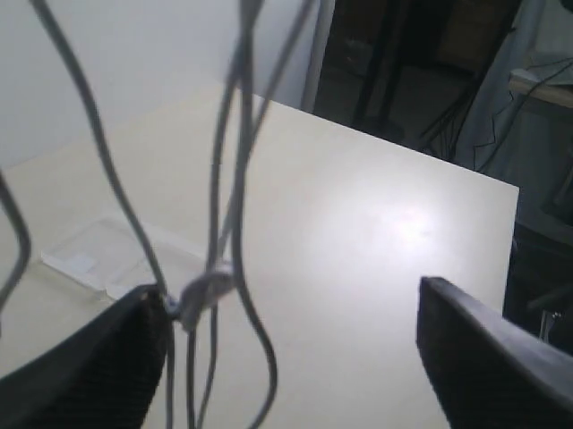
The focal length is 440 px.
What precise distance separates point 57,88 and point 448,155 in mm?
2151

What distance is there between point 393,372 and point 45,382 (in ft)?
1.476

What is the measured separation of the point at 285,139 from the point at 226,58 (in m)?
0.313

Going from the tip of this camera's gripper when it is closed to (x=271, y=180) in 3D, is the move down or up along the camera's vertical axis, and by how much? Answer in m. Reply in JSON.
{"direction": "up", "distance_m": 0.056}

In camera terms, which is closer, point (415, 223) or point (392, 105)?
point (415, 223)

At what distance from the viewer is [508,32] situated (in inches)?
82.51

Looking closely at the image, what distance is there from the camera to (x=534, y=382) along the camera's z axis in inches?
2.72

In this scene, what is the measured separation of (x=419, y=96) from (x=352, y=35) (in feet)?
2.323

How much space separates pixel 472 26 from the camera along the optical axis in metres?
3.327

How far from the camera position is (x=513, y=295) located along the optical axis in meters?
1.728

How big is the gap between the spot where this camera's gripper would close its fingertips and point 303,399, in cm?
34.8

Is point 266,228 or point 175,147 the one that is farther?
point 175,147

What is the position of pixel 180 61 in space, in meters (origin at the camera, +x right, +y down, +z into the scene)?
(-0.214, -0.274, 0.908)

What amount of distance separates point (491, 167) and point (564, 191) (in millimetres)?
278

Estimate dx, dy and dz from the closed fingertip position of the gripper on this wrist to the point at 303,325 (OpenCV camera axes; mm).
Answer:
(20, 117, 378)

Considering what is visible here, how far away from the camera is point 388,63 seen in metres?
2.643

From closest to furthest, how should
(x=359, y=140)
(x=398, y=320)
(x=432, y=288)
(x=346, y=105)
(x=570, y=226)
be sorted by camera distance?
(x=432, y=288) → (x=398, y=320) → (x=359, y=140) → (x=570, y=226) → (x=346, y=105)

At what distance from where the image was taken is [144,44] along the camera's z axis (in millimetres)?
803

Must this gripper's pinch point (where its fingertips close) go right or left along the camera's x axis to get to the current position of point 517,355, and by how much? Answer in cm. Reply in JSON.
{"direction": "right", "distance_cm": 3.9}

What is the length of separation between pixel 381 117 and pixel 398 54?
43.2cm

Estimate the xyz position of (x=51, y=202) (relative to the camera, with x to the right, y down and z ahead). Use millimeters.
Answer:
(-319, 11, 609)

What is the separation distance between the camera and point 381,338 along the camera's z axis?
50.0 cm

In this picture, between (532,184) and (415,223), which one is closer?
(415,223)

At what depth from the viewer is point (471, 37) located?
3358 mm

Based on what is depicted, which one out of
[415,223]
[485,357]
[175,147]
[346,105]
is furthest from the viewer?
[346,105]

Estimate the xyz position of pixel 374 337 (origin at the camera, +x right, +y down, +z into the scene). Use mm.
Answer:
(102, 162, 500)

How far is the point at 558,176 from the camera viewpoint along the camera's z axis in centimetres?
181.3
